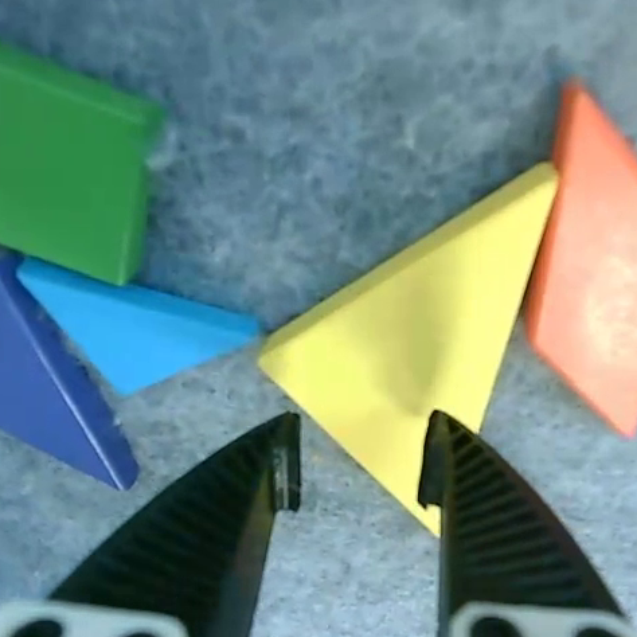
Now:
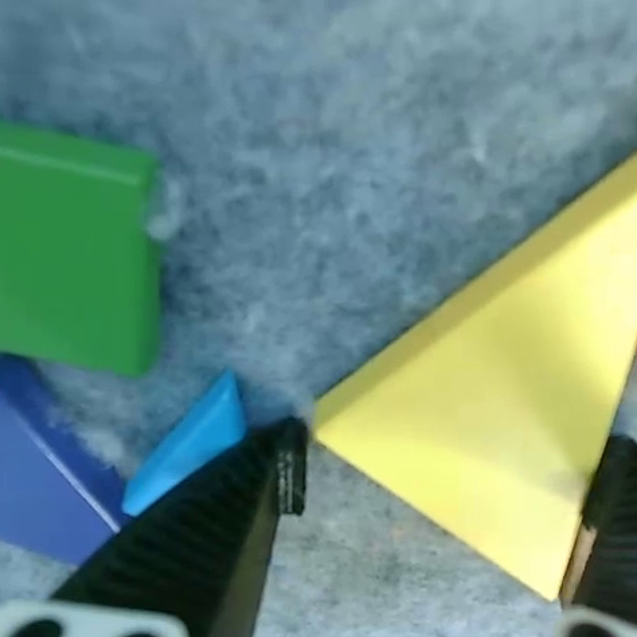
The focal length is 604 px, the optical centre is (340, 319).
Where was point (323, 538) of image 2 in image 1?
hidden
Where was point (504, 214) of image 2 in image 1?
[428, 195]
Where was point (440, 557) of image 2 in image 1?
[351, 488]
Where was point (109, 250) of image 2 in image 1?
[112, 173]
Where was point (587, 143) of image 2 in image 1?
[494, 148]
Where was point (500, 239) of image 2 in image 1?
[423, 215]
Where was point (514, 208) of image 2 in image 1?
[435, 192]
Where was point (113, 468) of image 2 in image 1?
[85, 369]
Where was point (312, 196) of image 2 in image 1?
[279, 158]
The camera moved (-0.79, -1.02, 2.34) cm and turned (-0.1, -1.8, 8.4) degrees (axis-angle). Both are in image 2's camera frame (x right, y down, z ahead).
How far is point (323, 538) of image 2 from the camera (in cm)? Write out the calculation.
In image 1: hidden, so can't triangulate
Depth by eye ~ 13.5 cm
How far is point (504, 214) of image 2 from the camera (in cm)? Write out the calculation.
In image 1: (428, 195)
Lens distortion: small
Without the rotation = (428, 195) rotated by (0.1, 1.8, -8.4) degrees = (428, 180)
Shift in x = 428 - 504 = -76 px
Pixels from centre = 428 - 340 = 88 px
Depth = (focal length * move right - pixels from centre * move ahead) / shift = (604 * (-0.79) - 88 * 2.34) / (-76) = (-477.16 - 205.92) / (-76) = -683.08 / (-76) = 9.0 cm
